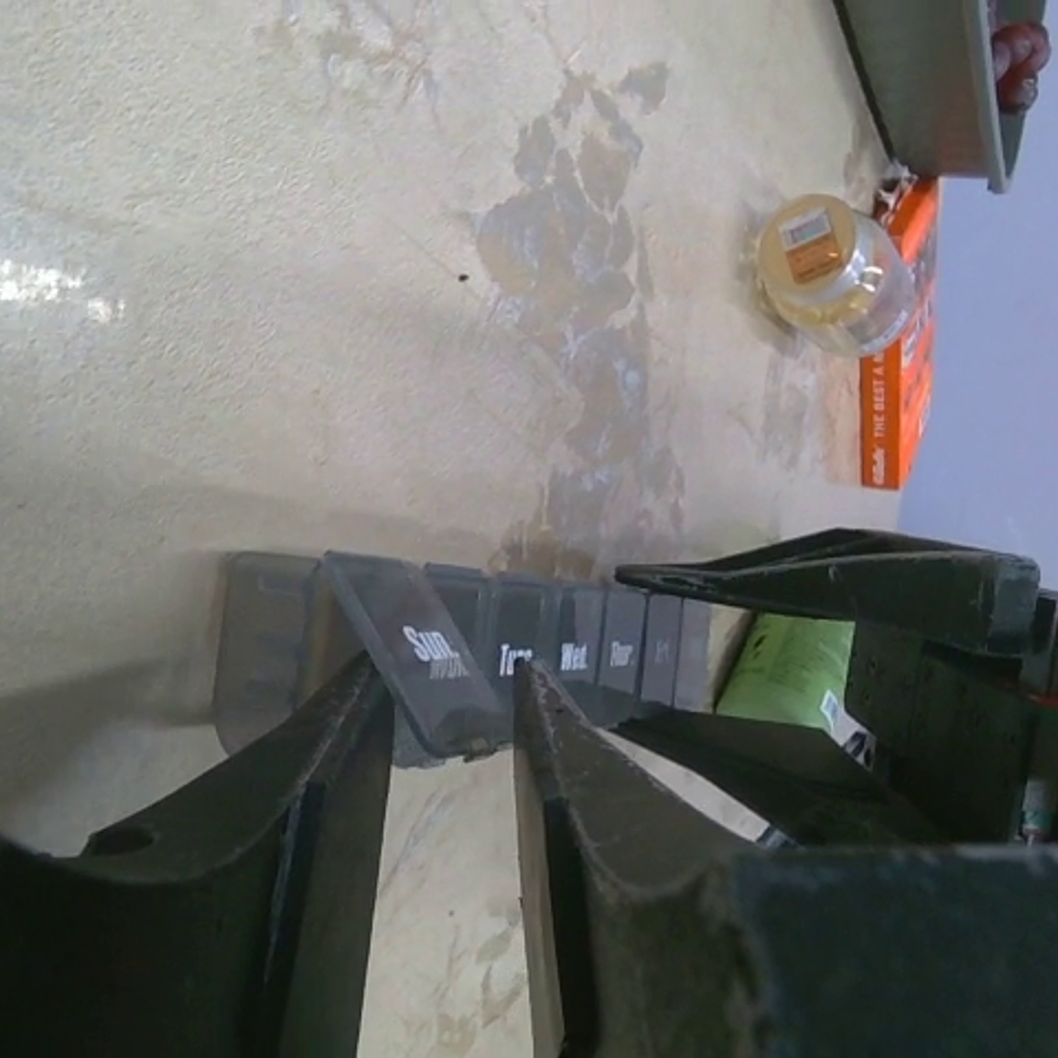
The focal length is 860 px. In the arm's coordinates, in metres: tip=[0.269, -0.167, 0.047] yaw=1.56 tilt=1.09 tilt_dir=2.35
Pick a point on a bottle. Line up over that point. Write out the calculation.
Bottle: pixel (834, 276)
Where the gripper would land: (451, 677)
Gap right in the picture ≈ 0.234 m
Gap up in the picture ≈ 0.094 m
Picture right, in the arm's axes = (cos(yaw), sin(yaw)) = (cos(1.56), sin(1.56)) = (0.011, 1.000)
Picture up, in the arm's axes = (-sin(yaw), cos(yaw)) = (-1.000, 0.011)
Move = gap right × picture right + gap up × picture up = 0.234 × (0.011, 1.000) + 0.094 × (-1.000, 0.011) = (-0.091, 0.235) m
Goal = tip + move = (0.269, -0.167) + (-0.091, 0.235) = (0.178, 0.068) m
Length of the move = √((-0.091)² + 0.235²) = 0.252 m
Lined up before moving (within 0.02 m)? 0.252 ≥ 0.02, so no
